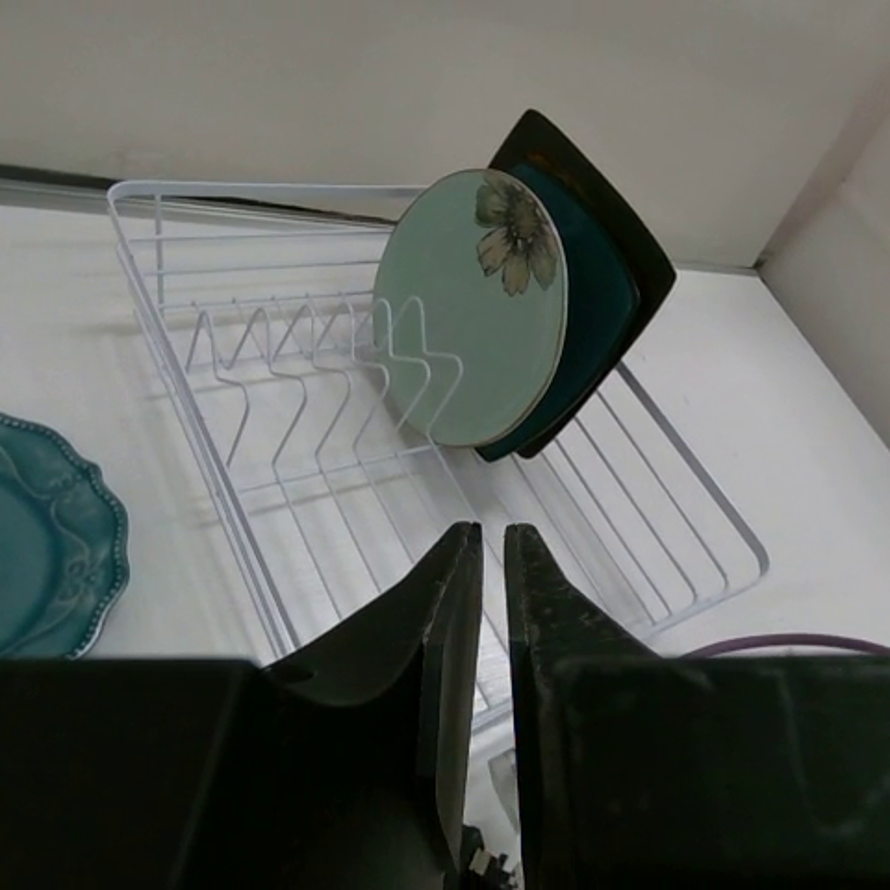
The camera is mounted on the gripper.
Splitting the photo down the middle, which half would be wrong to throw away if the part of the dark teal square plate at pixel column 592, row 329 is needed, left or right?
right
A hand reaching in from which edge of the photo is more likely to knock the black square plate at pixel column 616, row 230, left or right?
right
